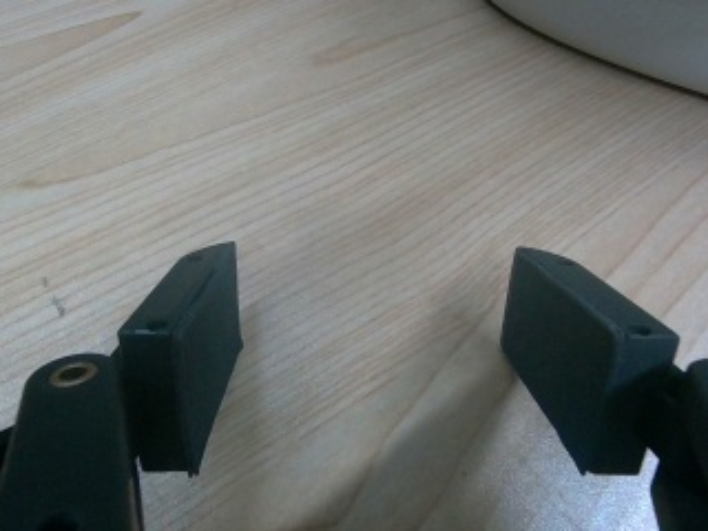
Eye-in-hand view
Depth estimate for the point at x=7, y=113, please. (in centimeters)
In this image, the depth of the point at x=7, y=113 is roughly 13.3cm.

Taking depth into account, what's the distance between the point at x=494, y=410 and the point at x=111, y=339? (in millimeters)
The point at x=494, y=410 and the point at x=111, y=339 are 86mm apart.

